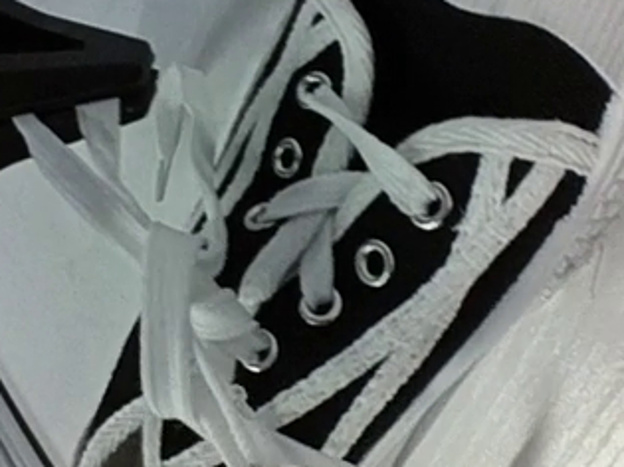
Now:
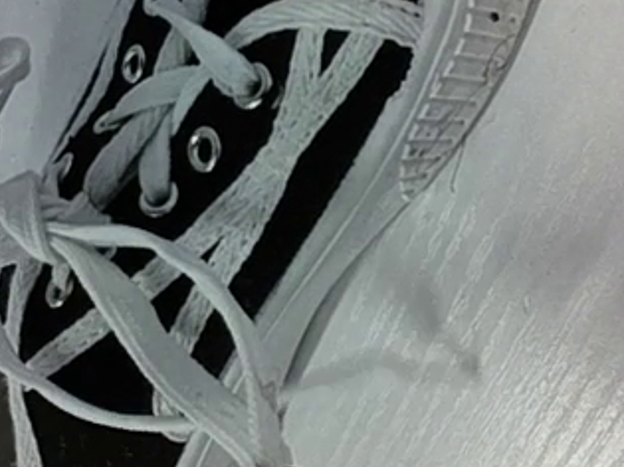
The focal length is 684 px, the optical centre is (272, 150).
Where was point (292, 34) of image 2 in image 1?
[475, 158]
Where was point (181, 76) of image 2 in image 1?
[345, 181]
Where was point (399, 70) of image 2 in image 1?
[572, 196]
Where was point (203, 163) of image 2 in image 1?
[372, 276]
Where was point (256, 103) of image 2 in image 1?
[435, 224]
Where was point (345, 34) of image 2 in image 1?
[531, 164]
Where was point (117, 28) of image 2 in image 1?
[264, 115]
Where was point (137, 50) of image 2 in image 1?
[291, 144]
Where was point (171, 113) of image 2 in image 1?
[333, 218]
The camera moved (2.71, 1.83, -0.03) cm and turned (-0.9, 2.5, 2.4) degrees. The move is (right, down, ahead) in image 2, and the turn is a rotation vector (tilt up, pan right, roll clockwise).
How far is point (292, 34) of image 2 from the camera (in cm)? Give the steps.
Match in image 1: (475, 158)
Lens distortion: small
With the camera's turn undone = (475, 158) rotated by (0.9, -2.5, -2.4) degrees = (443, 139)
Parallax in x = 443 - 292 = 151 px
Pixels from centre = 443 - 272 = 171 px
Depth = (focal length * move right - pixels from centre * move ahead) / parallax = (684 * 2.71 - 171 * (-0.03)) / 151 = (1853.64 - (-5.13)) / 151 = 1858.77 / 151 = 12.3 cm
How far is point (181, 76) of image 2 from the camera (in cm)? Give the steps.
Match in image 1: (345, 181)
Lens distortion: small
With the camera's turn undone = (345, 181) rotated by (0.9, -2.5, -2.4) degrees = (316, 168)
Parallax in x = 316 - 181 = 135 px
Pixels from centre = 316 - 272 = 44 px
Depth = (focal length * move right - pixels from centre * move ahead) / parallax = (684 * 2.71 - 44 * (-0.03)) / 135 = (1853.64 - (-1.32)) / 135 = 1854.96 / 135 = 13.7 cm
